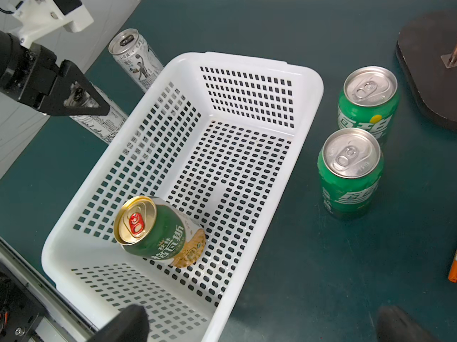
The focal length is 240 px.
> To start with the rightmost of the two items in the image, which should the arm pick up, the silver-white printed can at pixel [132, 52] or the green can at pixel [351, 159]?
the green can
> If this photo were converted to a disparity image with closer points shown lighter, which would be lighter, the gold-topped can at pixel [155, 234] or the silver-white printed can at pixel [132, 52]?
the gold-topped can
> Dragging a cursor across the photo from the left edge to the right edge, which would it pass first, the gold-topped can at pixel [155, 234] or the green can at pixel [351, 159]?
the gold-topped can
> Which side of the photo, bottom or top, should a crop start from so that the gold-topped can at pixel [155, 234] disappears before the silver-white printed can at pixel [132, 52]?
bottom
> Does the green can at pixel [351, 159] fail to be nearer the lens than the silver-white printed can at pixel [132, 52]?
no
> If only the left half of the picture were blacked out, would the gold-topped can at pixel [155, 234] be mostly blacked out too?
yes
